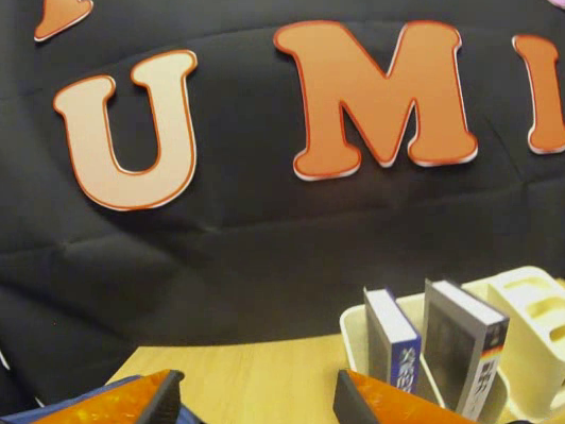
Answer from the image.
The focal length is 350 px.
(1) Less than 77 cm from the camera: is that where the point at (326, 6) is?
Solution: Yes.
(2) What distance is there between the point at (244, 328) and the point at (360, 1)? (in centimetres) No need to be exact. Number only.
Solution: 83
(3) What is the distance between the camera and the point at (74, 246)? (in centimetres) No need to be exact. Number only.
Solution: 65
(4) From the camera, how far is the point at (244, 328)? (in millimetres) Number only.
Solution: 727
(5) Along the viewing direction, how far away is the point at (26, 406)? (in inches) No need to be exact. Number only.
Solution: 24
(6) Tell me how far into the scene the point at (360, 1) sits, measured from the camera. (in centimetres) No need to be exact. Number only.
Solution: 53
